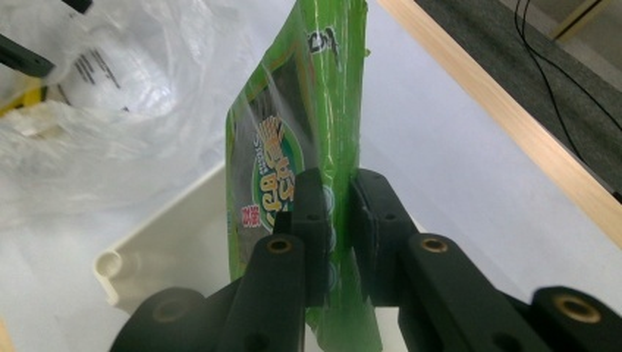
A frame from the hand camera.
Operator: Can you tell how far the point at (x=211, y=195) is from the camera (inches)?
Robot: 10.4 inches
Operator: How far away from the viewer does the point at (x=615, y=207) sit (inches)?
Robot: 13.6 inches
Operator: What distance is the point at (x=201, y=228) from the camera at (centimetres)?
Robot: 29.6 centimetres
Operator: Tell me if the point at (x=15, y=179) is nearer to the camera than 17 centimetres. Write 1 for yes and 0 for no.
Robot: 0
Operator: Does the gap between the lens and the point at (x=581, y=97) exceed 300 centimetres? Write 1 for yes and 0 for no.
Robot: 0
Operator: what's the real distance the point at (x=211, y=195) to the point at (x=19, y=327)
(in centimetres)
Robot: 20.1 centimetres
